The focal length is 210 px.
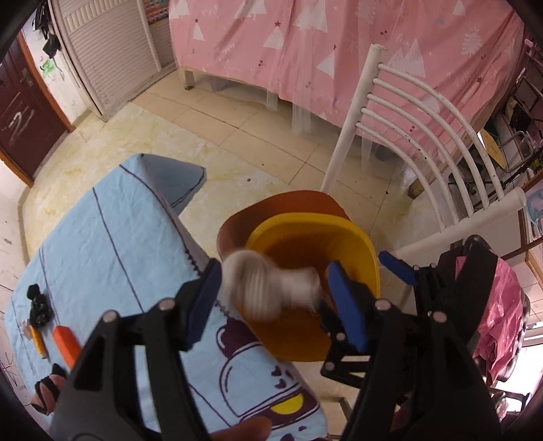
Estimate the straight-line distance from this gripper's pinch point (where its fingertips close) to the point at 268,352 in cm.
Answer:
10.1

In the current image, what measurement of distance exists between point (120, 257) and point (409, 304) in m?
1.146

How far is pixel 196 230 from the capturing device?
1.000m

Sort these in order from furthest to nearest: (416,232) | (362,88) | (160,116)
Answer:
(160,116)
(416,232)
(362,88)

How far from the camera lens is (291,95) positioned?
1028 mm

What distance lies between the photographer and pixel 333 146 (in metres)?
1.222

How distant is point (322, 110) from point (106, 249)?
111.3 cm

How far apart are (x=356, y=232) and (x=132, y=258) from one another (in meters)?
0.316

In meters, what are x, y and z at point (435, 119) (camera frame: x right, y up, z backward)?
(0.268, 0.159, -0.245)

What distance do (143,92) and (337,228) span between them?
2248mm

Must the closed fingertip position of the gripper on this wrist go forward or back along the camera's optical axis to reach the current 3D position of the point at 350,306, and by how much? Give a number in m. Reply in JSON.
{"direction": "back", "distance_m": 0.048}

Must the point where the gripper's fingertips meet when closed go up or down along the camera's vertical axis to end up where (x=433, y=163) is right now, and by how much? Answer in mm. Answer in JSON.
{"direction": "up", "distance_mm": 126}

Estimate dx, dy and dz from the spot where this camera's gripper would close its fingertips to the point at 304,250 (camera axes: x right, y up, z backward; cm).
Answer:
(6.2, -4.2, -30.2)

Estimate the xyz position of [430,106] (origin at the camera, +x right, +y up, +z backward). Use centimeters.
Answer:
(73.4, 51.2, -68.2)

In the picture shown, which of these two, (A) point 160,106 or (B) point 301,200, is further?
(A) point 160,106

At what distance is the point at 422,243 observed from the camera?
0.349 meters

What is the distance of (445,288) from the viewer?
158mm

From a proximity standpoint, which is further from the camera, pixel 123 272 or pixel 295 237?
pixel 295 237

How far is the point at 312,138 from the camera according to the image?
1248 mm

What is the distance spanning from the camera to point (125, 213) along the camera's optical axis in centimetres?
20.3

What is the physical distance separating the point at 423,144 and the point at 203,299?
3.662 feet

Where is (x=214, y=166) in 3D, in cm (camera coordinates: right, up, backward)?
(-35.0, 28.0, -115.5)

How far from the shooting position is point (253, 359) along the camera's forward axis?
0.152 m

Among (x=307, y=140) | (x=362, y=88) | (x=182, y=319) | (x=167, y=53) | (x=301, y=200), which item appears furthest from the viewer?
(x=167, y=53)

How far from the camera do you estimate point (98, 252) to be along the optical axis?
18.2 cm

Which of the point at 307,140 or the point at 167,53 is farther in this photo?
the point at 167,53

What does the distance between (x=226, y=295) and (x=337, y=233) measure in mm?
221
